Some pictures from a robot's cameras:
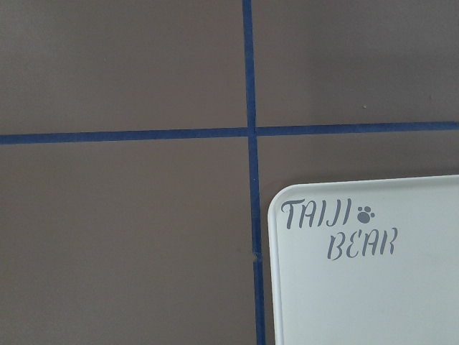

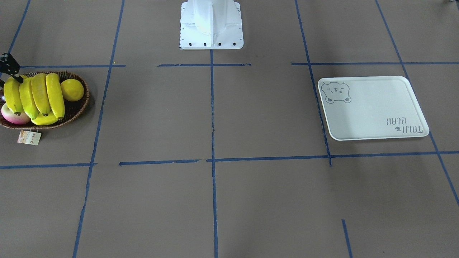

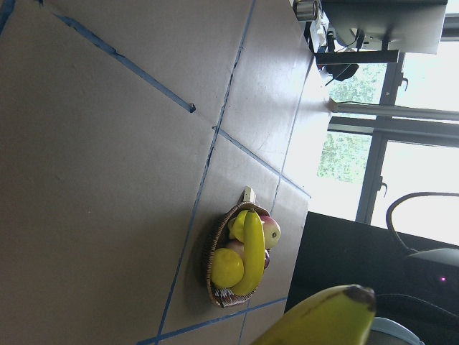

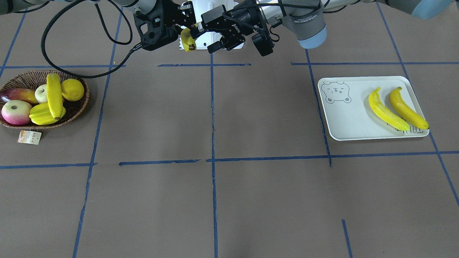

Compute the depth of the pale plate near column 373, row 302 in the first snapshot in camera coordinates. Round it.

around 14 inches

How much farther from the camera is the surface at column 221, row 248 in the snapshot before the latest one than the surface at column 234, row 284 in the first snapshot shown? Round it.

13 inches

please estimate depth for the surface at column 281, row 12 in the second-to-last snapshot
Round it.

around 32 inches

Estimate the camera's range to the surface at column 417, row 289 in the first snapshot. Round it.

around 15 inches

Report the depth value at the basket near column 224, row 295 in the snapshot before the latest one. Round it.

around 29 inches

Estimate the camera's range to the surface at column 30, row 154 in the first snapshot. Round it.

around 14 inches

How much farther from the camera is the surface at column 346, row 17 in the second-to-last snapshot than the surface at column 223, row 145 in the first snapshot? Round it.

26 inches

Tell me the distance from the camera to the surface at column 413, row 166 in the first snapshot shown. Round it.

around 15 inches

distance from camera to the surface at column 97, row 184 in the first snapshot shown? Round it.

around 14 inches

